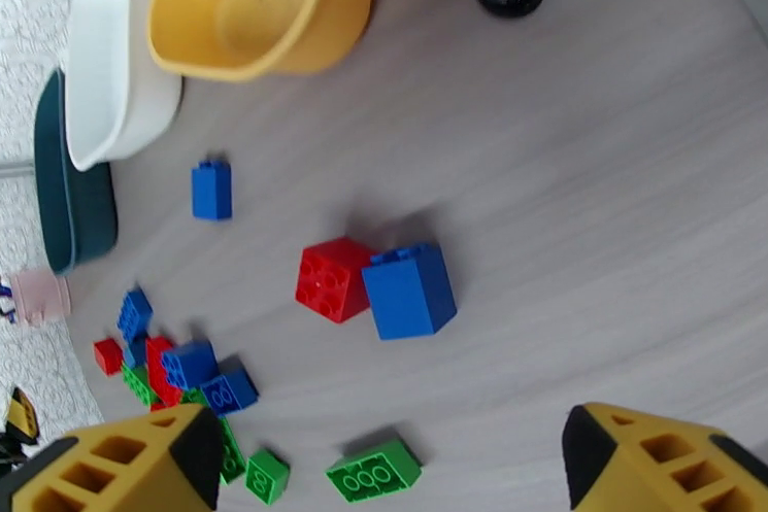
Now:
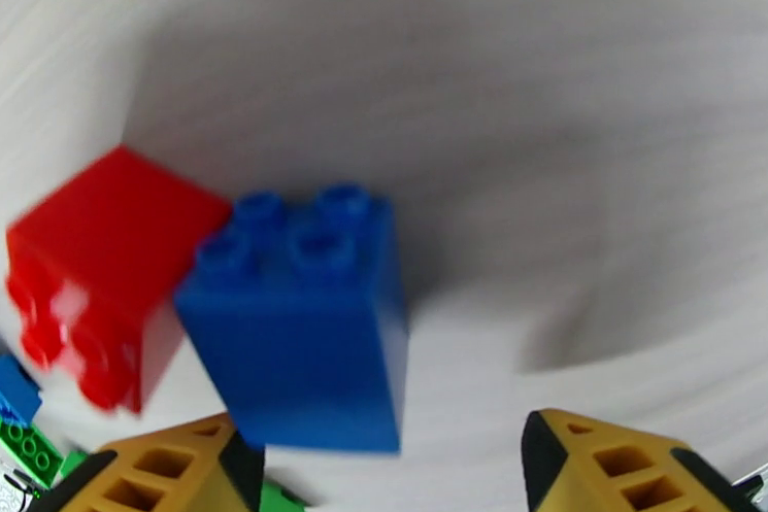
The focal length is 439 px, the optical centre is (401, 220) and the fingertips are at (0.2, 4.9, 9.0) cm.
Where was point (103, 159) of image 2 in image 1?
[338, 239]
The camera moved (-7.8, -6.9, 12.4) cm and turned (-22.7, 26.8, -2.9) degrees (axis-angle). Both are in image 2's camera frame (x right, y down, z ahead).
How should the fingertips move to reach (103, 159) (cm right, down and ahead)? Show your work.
In image 1: (338, 239)
Lens distortion: too large to triangulate
Depth by eye ≈ 7.2 cm
Right of the camera ≈ -6.1 cm
Down from the camera ≈ -1.3 cm
From the fingertips = (right, down, depth) − fingertips = (-6.1, -1.3, 7.2) − (0.2, 4.9, 9.0) = (-6.3, -6.2, -1.8) cm
Between the fingers? no
